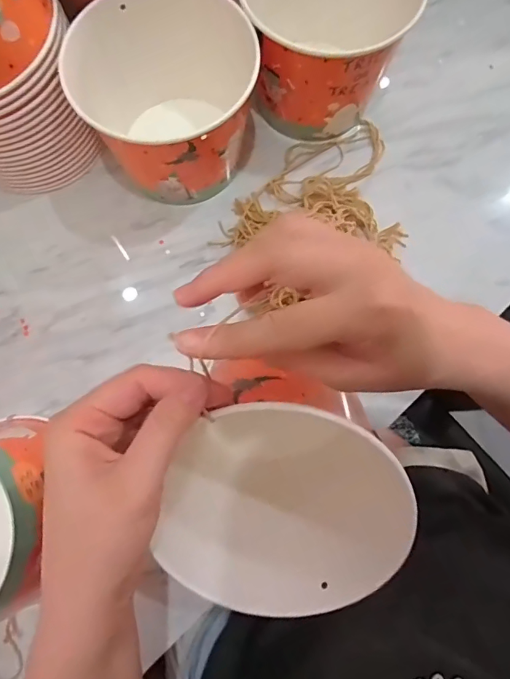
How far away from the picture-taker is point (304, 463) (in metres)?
0.394

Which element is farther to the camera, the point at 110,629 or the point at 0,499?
the point at 0,499

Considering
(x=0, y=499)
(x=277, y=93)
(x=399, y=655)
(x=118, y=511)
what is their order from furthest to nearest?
(x=277, y=93) → (x=0, y=499) → (x=399, y=655) → (x=118, y=511)

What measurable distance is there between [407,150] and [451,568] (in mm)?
406

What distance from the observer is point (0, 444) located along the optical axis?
0.322 m

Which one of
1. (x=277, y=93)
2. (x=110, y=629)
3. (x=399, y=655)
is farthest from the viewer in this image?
(x=277, y=93)

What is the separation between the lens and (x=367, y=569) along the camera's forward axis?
319 millimetres

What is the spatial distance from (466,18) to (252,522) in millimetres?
603

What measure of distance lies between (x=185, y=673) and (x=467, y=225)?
0.537 meters

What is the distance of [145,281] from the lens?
45.6cm

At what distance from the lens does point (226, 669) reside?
40.9 centimetres

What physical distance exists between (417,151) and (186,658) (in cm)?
57.6

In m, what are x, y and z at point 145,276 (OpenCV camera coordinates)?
(-0.114, -0.066, 0.457)

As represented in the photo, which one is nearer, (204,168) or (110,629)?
(110,629)

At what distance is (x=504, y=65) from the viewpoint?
0.511m

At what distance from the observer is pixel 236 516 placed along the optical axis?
0.365 metres

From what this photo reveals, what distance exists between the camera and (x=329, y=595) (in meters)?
0.312

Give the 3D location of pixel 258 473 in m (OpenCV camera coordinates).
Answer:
(0.003, 0.114, 0.392)

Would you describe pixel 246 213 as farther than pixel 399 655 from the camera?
Yes

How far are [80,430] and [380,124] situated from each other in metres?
0.454

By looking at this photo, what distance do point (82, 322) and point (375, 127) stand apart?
0.380m

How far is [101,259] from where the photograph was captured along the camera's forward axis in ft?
1.501

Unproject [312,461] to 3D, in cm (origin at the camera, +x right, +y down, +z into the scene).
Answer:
(4.9, 10.4, 39.3)
